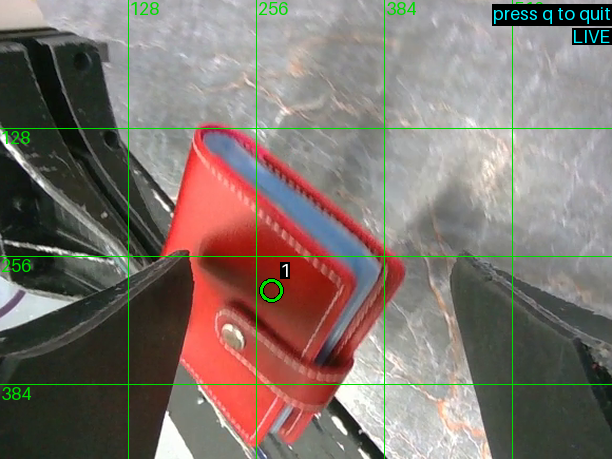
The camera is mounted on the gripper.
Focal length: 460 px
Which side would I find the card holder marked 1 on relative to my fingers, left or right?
left

